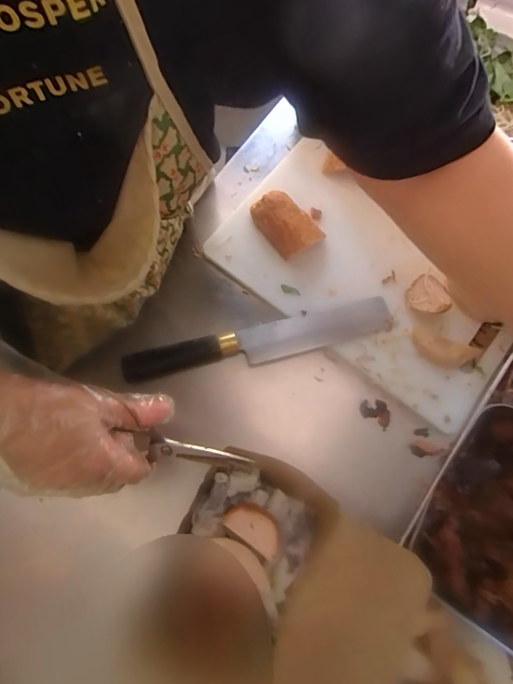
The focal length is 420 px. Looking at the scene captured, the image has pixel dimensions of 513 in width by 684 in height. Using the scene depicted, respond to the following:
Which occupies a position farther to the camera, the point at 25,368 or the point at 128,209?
the point at 25,368

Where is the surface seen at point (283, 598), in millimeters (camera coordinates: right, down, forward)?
(26, 239, 393)

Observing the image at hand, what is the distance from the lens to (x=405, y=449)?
45.7 centimetres

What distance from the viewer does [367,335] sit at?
18.95 inches

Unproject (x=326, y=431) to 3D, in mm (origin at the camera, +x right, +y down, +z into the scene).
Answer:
(77, 98, 465)

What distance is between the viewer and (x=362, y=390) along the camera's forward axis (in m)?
0.47

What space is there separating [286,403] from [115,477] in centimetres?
20.4

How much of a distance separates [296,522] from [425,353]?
23.0 cm

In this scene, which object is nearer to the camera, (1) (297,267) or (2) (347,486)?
(2) (347,486)

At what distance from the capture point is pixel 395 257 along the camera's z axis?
50.4 cm

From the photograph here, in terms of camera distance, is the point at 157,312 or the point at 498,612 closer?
the point at 498,612

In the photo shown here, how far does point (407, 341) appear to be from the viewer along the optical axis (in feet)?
1.56

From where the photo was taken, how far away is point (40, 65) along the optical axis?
0.602 feet

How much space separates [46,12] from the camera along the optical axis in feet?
0.54

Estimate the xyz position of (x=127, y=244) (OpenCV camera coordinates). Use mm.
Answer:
(-86, -64, 279)

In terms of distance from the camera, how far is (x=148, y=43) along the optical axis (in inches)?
7.78

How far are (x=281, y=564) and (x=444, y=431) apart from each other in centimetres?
21.9

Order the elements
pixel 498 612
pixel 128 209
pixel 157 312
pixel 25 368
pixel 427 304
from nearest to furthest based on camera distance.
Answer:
1. pixel 128 209
2. pixel 25 368
3. pixel 498 612
4. pixel 427 304
5. pixel 157 312

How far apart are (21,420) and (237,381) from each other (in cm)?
22.8

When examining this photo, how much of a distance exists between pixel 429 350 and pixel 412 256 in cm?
11.5

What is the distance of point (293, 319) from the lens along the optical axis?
0.48m

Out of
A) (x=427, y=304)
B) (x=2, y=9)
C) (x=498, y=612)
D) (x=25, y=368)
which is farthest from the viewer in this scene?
(x=427, y=304)

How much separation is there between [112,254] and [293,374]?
0.26 metres
